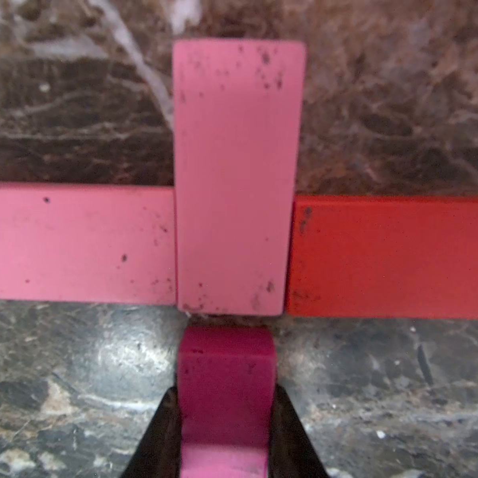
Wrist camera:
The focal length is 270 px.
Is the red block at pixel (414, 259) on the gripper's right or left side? Right
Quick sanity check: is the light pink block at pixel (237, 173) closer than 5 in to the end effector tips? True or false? True
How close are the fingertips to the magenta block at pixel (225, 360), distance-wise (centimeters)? ~2.7 cm
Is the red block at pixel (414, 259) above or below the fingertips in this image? Above
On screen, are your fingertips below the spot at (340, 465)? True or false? False
